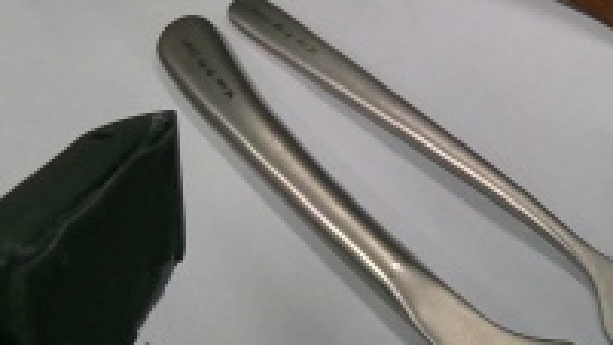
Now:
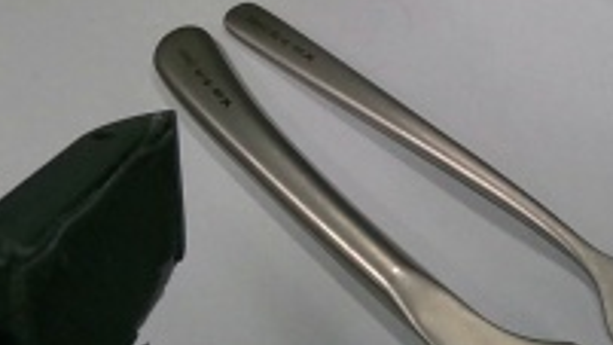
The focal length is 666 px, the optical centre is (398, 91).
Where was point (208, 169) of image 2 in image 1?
[210, 159]
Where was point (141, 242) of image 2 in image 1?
on the gripper
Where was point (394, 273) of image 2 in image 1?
[394, 268]
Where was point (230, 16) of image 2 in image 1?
[233, 7]
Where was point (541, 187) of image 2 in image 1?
[541, 187]
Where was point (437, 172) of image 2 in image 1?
[438, 169]
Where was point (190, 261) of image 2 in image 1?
[190, 258]
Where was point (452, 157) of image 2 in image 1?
[454, 154]
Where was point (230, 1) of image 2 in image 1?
out of view
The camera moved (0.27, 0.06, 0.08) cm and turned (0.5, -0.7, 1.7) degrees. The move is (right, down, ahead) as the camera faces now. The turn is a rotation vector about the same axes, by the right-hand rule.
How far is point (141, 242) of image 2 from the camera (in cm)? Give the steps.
Same point in image 1: it moves with the camera, so can't triangulate
Estimated depth: about 7.8 cm
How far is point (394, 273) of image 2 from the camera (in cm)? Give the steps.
Same point in image 1: (394, 268)
Lens distortion: small
With the camera's turn undone = (394, 268) rotated by (-0.5, 0.7, -1.7) degrees = (407, 274)
Shift in x = 407 - 394 = 13 px
Pixels from centre = 407 - 398 = 9 px
Depth = (focal length * move right - pixels from centre * move ahead) / shift = (666 * 0.27 - 9 * 0.08) / 13 = (179.82 - 0.72) / 13 = 179.1 / 13 = 13.8 cm
